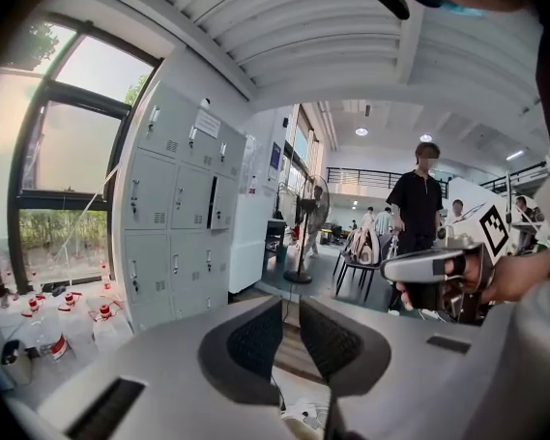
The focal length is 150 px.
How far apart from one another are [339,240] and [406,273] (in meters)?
6.188

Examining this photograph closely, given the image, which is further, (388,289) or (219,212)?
(388,289)

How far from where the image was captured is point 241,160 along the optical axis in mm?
1376

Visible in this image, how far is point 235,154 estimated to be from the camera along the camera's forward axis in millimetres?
1301

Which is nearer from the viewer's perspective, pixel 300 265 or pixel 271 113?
pixel 300 265

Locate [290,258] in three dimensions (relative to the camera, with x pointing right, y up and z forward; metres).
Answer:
(0.317, -0.813, 2.974)

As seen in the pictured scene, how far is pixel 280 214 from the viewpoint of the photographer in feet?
10.030

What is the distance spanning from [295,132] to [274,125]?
173.3cm

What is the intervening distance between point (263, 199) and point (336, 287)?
1.503m

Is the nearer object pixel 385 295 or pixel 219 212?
pixel 219 212

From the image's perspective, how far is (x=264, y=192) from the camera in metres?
2.562

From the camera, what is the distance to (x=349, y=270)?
2.472 m

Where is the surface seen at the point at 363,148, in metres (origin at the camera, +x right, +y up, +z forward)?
(4.113, 3.441, 5.756)

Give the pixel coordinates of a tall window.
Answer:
(56, 174)

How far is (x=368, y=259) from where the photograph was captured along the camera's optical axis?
139.6 centimetres

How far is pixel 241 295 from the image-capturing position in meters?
1.547

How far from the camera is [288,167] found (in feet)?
12.911

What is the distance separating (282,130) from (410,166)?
6.187 m
